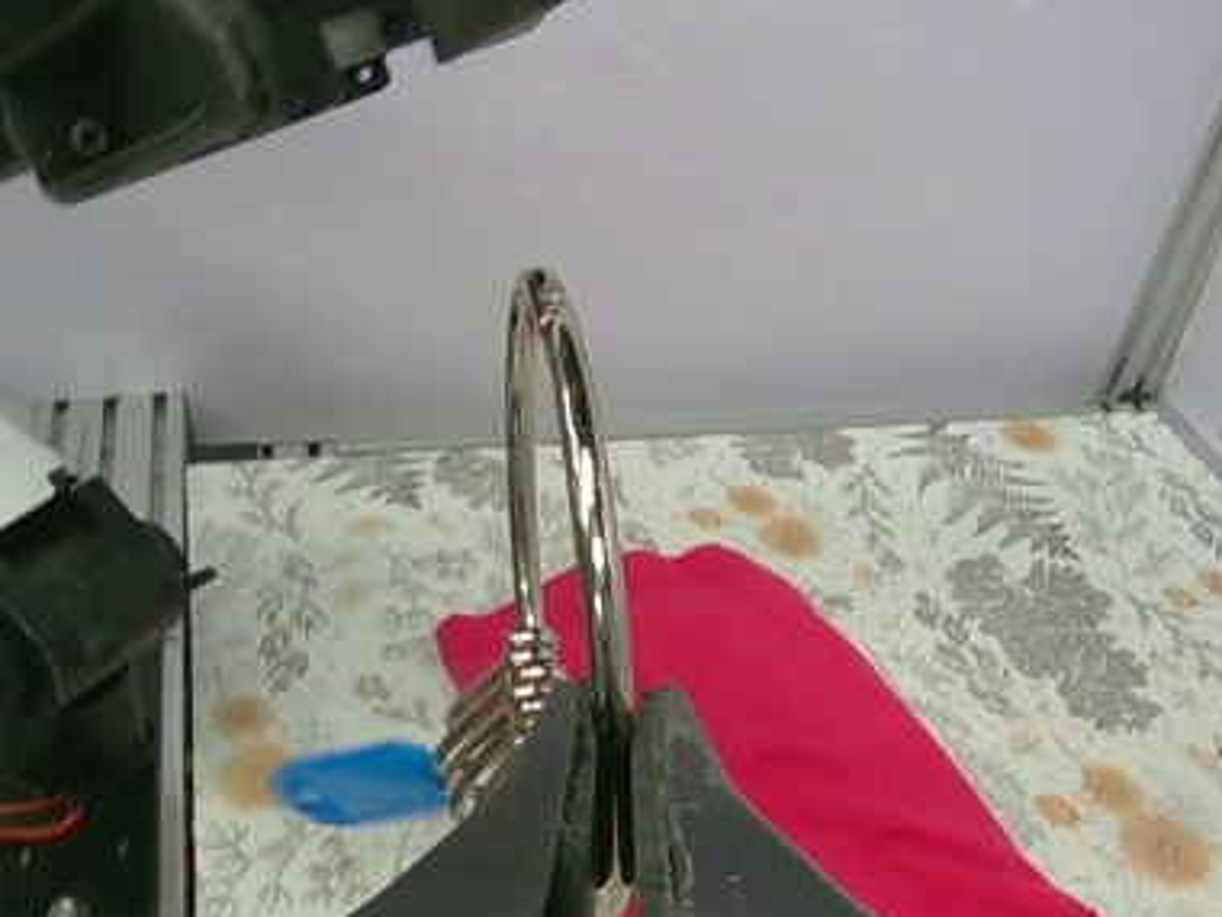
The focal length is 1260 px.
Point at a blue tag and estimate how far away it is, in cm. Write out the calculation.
Position in the image: (384, 780)
Endpoints: (353, 747), (366, 823)
Apparent size = sqrt((366 - 353)^2 + (823 - 747)^2) = 77 px
Actual size ≈ 3.9 cm
Depth = focal length * actual size / apparent size = 1260 * 3.9 / 77 = 63.8 cm
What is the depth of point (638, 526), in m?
0.776
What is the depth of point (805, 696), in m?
0.653
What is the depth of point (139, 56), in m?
0.191
